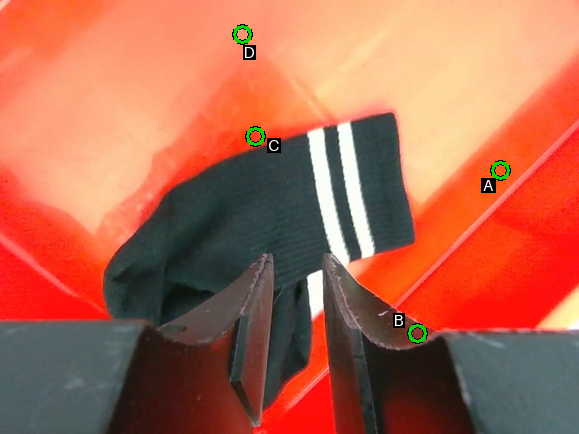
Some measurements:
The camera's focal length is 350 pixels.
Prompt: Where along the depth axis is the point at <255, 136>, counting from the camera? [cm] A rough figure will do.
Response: 19 cm

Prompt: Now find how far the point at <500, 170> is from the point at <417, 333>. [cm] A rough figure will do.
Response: 19 cm

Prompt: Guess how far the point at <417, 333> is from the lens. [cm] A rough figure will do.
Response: 7 cm

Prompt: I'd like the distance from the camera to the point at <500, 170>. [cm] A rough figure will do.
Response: 22 cm

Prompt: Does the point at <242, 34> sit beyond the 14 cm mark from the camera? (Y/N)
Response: Y

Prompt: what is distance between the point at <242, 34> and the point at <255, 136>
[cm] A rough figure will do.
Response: 5 cm

